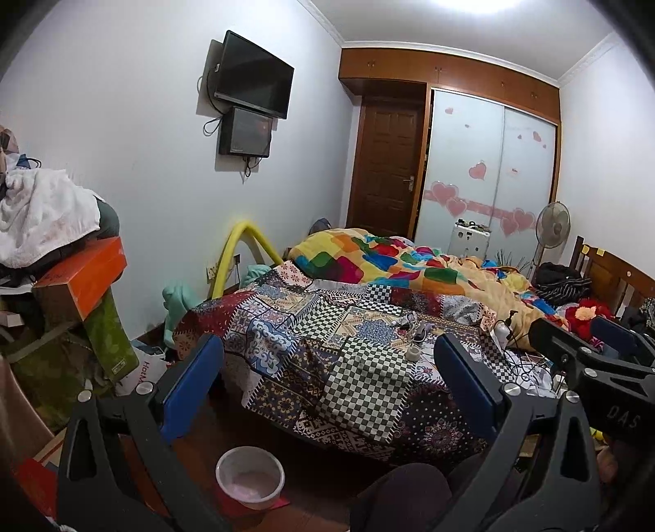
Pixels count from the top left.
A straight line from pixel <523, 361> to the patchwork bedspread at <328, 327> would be 29 inches long.
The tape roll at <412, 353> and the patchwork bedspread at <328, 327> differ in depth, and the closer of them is the tape roll.
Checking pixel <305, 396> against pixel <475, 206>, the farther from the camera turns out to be pixel <475, 206>.
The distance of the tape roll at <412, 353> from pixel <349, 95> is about 125 inches.
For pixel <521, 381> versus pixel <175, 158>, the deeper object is pixel <175, 158>.
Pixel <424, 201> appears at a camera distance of 93 inches.
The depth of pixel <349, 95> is 106 inches.
